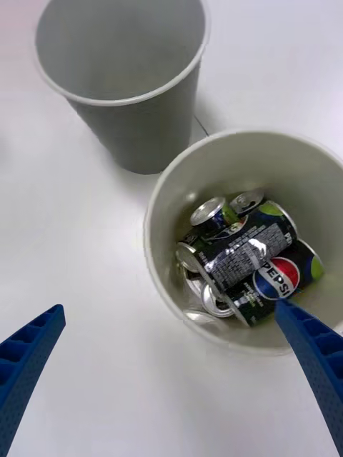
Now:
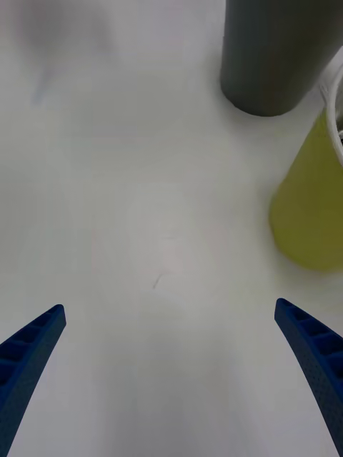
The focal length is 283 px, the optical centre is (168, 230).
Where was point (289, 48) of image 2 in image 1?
[138, 136]
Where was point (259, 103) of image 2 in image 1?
[145, 167]
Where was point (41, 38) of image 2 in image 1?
out of view
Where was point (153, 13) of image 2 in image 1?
[31, 98]
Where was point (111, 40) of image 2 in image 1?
out of view
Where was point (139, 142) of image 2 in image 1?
[50, 236]
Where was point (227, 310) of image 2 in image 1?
[165, 372]
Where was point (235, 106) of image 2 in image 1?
[129, 171]
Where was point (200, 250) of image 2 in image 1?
[128, 323]
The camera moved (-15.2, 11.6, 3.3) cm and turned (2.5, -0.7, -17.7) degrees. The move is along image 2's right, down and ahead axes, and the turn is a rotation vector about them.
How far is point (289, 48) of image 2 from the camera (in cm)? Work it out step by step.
In image 1: (138, 136)
Lens distortion: too large to triangulate
Depth ≈ 35.3 cm
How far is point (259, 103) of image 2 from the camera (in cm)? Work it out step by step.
In image 1: (145, 167)
Lens distortion: small
Corrected for the turn = (145, 167) rotated by (-2.5, 0.7, 17.7) degrees = (167, 176)
Shift in x = 167 - 259 = -92 px
Pixels from centre = 167 - 168 = -1 px
Depth = (focal length · move right - pixels from centre · move ahead) / shift = (283 · (-15.2) - (-1) · 3.3) / (-92) = (-4301.6 - (-3.3)) / (-92) = -4298.3 / (-92) = 46.7 cm
